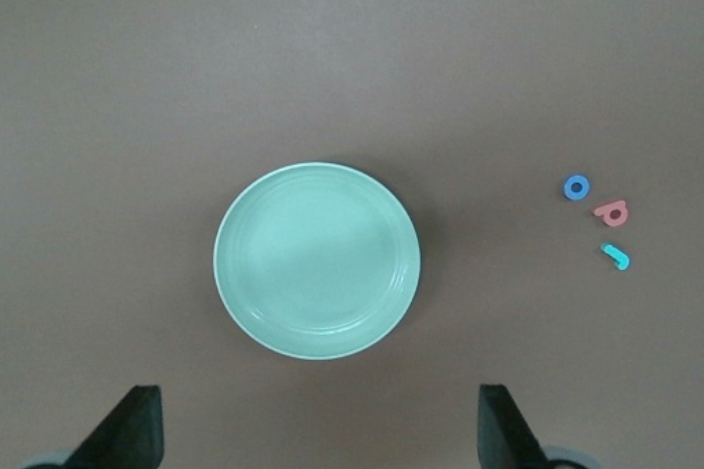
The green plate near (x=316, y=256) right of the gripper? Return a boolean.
False
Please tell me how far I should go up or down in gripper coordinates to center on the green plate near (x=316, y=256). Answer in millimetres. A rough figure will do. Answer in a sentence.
Shift 32 millimetres down.
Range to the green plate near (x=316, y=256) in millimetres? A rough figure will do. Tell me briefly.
535 millimetres or so.
